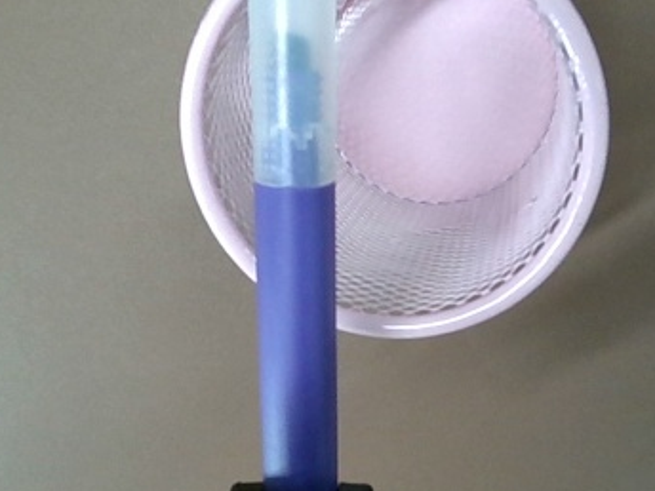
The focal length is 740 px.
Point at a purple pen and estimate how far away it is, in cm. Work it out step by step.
Location: (296, 339)
Edges: (257, 309), (335, 309)
Apparent size = 335 - 257 = 78 px
Physical size ≈ 1.5 cm
Distance from the camera = focal length * physical size / apparent size = 740 * 1.5 / 78 = 14.2 cm
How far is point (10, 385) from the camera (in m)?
0.33
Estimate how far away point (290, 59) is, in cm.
13.1
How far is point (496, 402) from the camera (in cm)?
27.4
